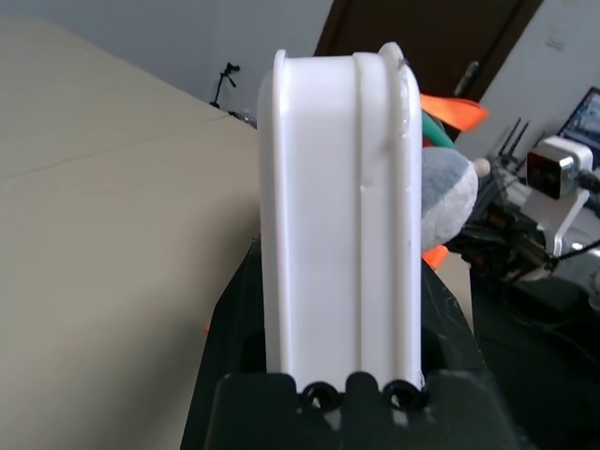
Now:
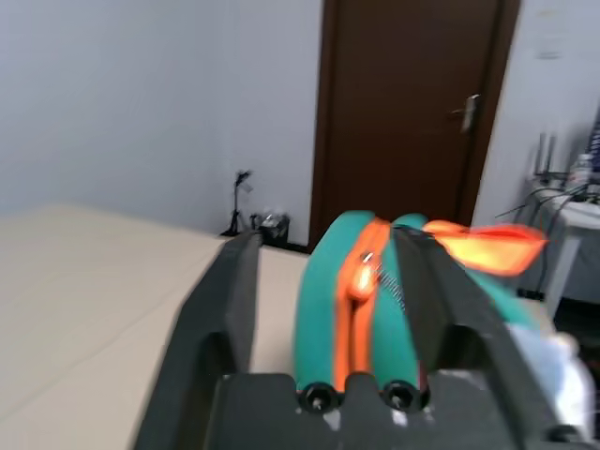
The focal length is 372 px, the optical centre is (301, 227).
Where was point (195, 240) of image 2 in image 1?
[189, 99]
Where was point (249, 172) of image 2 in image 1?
[238, 68]
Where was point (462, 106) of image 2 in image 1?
[464, 68]
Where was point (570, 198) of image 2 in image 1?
[517, 179]
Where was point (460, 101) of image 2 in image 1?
[465, 63]
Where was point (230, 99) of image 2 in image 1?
out of view
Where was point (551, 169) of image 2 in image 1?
[514, 153]
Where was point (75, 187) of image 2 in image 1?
[56, 15]
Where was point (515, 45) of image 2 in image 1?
[531, 23]
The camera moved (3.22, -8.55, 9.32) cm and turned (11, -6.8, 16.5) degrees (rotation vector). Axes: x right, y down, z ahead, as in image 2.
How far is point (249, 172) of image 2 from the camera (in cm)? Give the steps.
Match in image 1: (238, 68)
Lens distortion: small
Without the rotation = (238, 68) rotated by (-11, 6.8, -16.5) degrees = (255, 164)
Parallax in y = 164 - 172 = -8 px, too small to triangulate
Estimated depth ≈ 260.5 cm
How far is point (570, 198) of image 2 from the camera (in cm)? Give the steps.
Match in image 1: (517, 179)
Lens distortion: small
Without the rotation = (517, 179) rotated by (-11, 6.8, -16.5) degrees = (560, 180)
Parallax in y = 180 - 198 = -18 px
Pixels from centre = 180 - 227 = -47 px
Depth = (focal length * move down - pixels from centre * move ahead) / parallax = (372 * (-8.55) - (-47) * 9.32) / (-18) = (-3180.6 - (-438.04)) / (-18) = -2742.56 / (-18) = 152.4 cm
